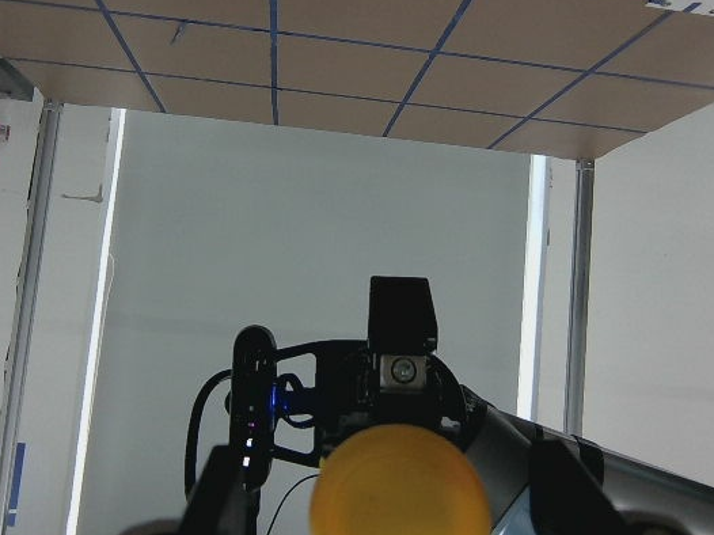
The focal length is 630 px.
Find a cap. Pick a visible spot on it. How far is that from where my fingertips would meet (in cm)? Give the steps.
Where the fingertips would meet: at (385, 470), depth ≈ 16.0 cm
Cap: at (398, 497), depth ≈ 22.5 cm
Forward = object depth - fingertip depth = 22.5 - 16.0 = 6.5 cm
Right of the fingertips ≈ 0.9 cm
Down from the fingertips ≈ 3.3 cm
Distance = √(forward² + right² + down²) = √(6.5² + 0.9² + 3.3²) = 7.3 cm
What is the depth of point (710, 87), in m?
0.997
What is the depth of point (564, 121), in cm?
121.5
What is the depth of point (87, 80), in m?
1.186
